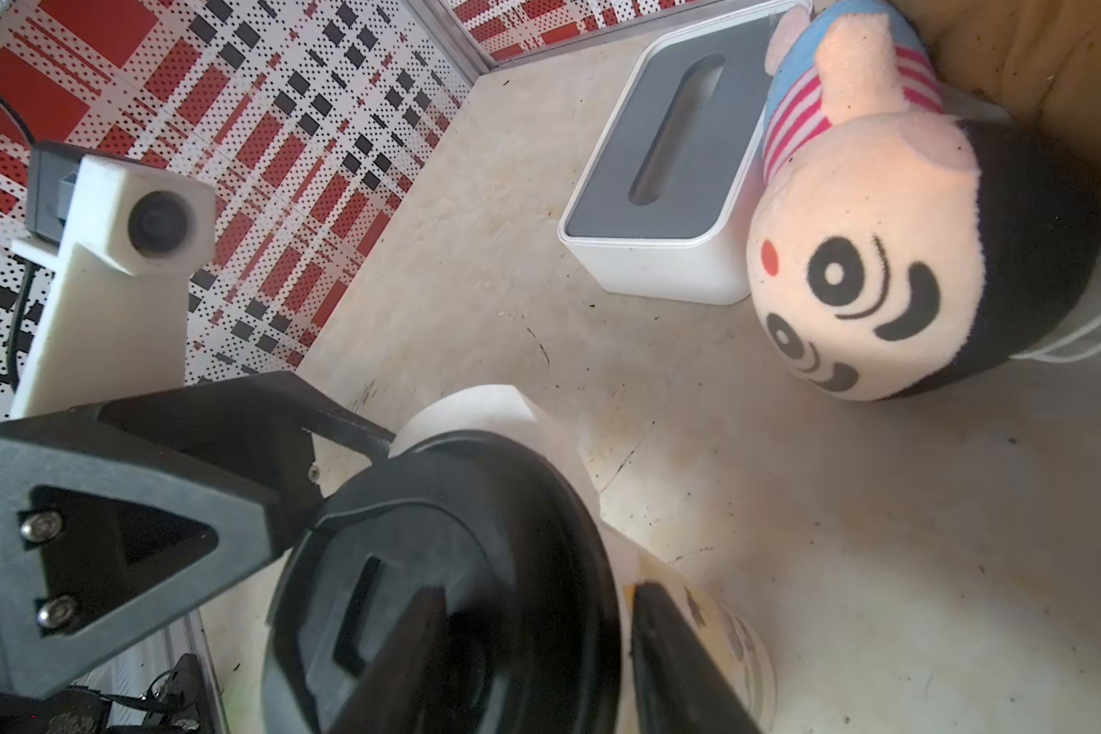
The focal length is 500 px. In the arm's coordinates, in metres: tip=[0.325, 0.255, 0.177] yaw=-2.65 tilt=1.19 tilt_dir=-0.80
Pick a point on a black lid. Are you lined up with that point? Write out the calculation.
Black lid: at (463, 517)
Where the gripper would land if lowered straight down: (538, 630)
Offset right in the image: about -0.009 m
Offset up in the image: about 0.019 m
Image right, in the arm's axes = (cos(yaw), sin(yaw)) = (cos(-2.65), sin(-2.65)) = (-0.882, -0.472)
Image up, in the arm's axes = (-sin(yaw), cos(yaw)) = (0.472, -0.882)
Move = offset right * image right + offset up * image up = -0.009 * (-0.882, -0.472) + 0.019 * (0.472, -0.882) = (0.017, -0.013) m
Target = tip + move = (0.325, 0.255) + (0.017, -0.013) = (0.342, 0.242) m
Length of the move = sqrt(0.017^2 + (-0.013)^2) = 0.021 m
Lined up (within 0.02 m)? 0.021 >= 0.02, so no
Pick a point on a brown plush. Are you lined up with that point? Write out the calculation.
Brown plush: at (1067, 15)
Where the gripper would land if lowered straight down: (538, 630)
Offset right in the image: about 0.169 m
Offset up in the image: about 0.176 m
Image right, in the arm's axes = (cos(yaw), sin(yaw)) = (cos(-2.65), sin(-2.65)) = (-0.882, -0.472)
Image up, in the arm's axes = (-sin(yaw), cos(yaw)) = (0.472, -0.882)
Move = offset right * image right + offset up * image up = 0.169 * (-0.882, -0.472) + 0.176 * (0.472, -0.882) = (-0.066, -0.235) m
Target = tip + move = (0.325, 0.255) + (-0.066, -0.235) = (0.259, 0.020) m
Length of the move = sqrt((-0.066)^2 + (-0.235)^2) = 0.244 m
Lined up (within 0.02 m)? 0.244 >= 0.02, so no
